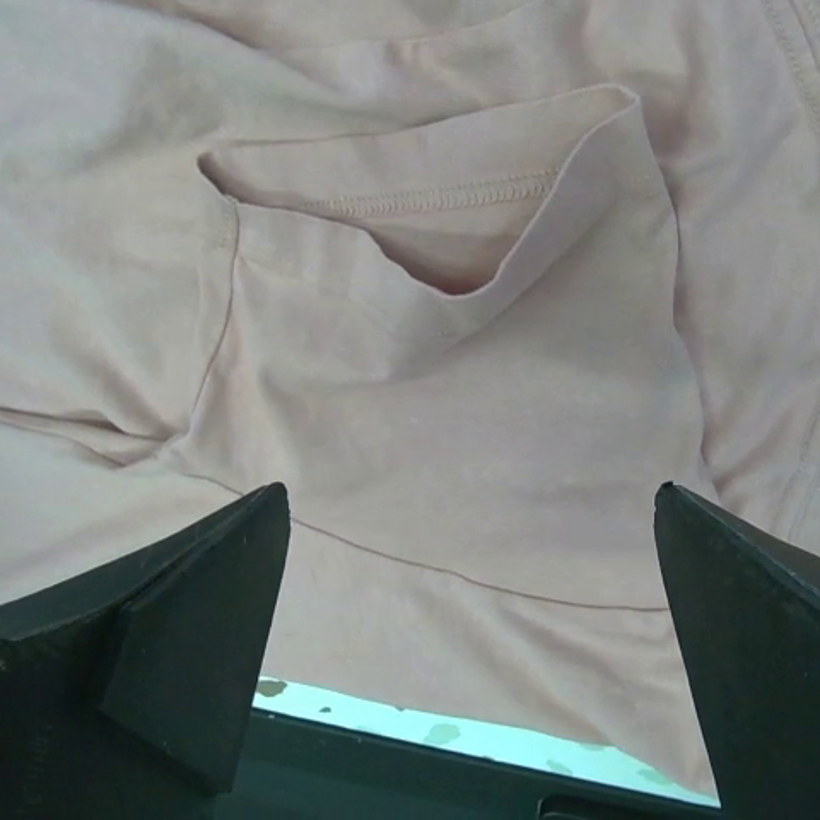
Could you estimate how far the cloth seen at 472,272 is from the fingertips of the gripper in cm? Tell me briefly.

10.0 centimeters, roughly.

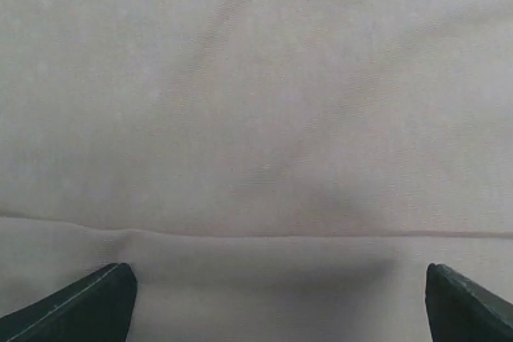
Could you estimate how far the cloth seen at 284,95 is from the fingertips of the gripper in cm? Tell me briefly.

5.7 centimeters, roughly.

